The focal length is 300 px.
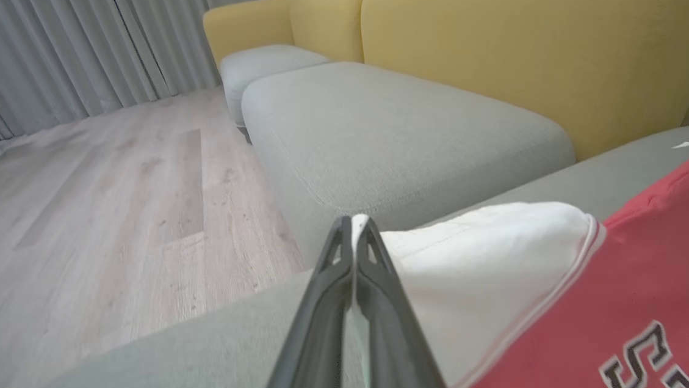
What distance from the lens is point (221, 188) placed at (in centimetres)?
127.5

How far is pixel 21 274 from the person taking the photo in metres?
0.97

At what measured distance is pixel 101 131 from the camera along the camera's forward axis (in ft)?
7.57

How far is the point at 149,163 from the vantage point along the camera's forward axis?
1618mm

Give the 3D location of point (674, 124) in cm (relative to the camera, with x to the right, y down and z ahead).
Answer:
(72.5, -15.5, 60.3)

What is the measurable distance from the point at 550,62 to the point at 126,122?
285.5 cm

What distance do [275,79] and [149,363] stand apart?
1.09 metres

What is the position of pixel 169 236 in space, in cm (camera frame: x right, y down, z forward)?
(-60.8, 14.7, 103.9)

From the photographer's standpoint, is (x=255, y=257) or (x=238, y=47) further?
(x=238, y=47)

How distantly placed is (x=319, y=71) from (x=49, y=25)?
2.84 m

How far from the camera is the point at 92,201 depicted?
1346mm

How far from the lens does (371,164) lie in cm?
51.7

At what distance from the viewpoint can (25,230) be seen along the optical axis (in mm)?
1209

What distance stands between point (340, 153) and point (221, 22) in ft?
7.96

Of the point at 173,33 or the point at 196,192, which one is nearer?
the point at 196,192

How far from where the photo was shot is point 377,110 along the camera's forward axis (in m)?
0.71

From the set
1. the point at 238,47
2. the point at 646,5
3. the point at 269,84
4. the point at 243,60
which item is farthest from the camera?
the point at 238,47

